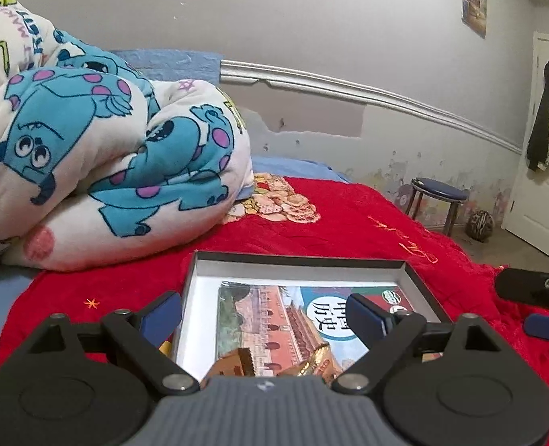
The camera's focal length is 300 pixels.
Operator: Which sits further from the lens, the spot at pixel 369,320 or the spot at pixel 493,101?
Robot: spot at pixel 493,101
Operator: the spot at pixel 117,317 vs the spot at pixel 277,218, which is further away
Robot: spot at pixel 277,218
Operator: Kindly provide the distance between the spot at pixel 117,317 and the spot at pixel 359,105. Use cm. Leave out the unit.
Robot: 147.0
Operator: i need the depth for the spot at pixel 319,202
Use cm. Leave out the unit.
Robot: 71.2
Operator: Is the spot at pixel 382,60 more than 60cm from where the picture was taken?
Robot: Yes.
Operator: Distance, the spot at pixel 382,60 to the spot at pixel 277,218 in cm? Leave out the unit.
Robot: 118.5
